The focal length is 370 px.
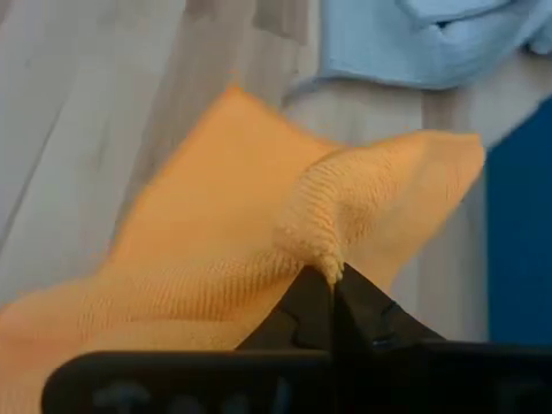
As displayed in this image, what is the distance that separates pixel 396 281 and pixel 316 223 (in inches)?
5.14

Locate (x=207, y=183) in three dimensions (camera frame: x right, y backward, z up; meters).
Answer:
(-0.037, -0.201, 0.013)

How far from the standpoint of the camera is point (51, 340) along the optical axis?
0.15m

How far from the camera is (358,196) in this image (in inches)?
4.71

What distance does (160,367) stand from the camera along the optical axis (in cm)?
3.5

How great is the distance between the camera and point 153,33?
22.8 cm

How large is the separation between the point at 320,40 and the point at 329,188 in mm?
184

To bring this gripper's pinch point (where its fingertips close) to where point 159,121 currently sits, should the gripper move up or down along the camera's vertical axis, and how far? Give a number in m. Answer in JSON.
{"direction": "up", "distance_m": 0.068}

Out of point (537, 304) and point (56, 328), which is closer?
point (56, 328)

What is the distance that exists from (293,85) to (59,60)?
0.448 feet

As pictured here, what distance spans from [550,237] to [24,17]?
31.5cm

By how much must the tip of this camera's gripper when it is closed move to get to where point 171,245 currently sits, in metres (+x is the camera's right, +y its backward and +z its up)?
(-0.064, -0.076, 0.000)

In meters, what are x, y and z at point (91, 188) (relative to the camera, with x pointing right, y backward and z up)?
(-0.094, -0.191, 0.010)

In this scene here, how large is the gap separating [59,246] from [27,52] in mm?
111

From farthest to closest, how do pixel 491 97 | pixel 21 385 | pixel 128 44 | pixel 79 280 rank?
1. pixel 491 97
2. pixel 128 44
3. pixel 79 280
4. pixel 21 385

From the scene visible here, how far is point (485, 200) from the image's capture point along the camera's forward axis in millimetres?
255

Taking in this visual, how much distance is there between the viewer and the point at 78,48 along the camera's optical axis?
0.21m

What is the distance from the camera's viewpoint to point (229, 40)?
24.1 cm

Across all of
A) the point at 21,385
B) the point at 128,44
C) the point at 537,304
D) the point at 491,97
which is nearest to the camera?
the point at 21,385

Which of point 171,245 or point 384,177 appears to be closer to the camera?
point 384,177

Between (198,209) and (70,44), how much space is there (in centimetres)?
12.2

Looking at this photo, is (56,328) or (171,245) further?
(171,245)

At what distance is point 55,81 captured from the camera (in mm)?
203

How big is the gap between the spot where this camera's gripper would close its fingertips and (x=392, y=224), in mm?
42

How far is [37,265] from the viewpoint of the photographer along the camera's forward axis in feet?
0.57

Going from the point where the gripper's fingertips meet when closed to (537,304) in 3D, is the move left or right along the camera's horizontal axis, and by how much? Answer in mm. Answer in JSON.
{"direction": "right", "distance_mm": 128}

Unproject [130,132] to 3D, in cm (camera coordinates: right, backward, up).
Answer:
(-8.0, -20.5, 4.0)
